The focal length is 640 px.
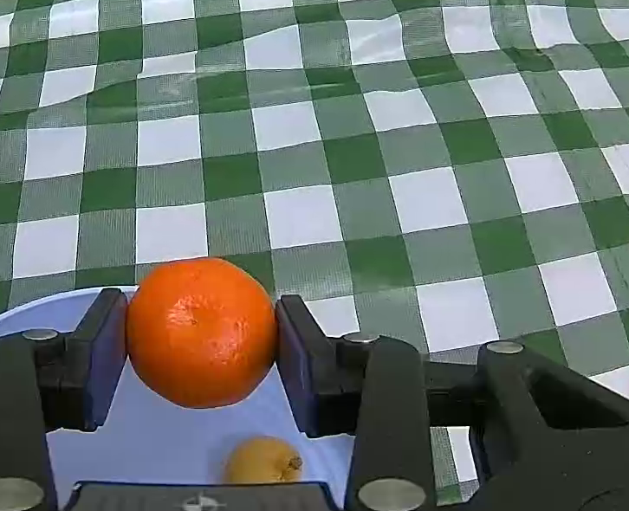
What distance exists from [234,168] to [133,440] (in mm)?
143

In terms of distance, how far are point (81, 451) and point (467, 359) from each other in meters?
0.162

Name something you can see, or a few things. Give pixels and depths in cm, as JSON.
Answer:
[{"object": "dimpled mandarin", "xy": [202, 331], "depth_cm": 12.6}]

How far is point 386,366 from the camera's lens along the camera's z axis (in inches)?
3.64

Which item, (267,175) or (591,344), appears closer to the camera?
(591,344)

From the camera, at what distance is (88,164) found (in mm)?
316

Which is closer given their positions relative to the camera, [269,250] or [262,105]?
[269,250]

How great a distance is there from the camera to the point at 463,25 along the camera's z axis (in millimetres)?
371

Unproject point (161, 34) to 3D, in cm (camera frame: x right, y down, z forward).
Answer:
(-9.2, -13.4, 36.9)

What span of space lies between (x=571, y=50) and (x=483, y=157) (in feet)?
0.381

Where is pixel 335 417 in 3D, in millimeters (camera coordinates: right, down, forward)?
(4, 25, 98)

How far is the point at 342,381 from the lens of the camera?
99 mm

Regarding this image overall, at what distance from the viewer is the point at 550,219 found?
30.3 centimetres

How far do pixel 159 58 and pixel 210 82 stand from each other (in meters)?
0.041

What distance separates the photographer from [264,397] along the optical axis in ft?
0.814

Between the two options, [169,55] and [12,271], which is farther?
[169,55]

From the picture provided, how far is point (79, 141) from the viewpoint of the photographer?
1.062ft

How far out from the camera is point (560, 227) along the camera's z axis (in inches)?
11.87
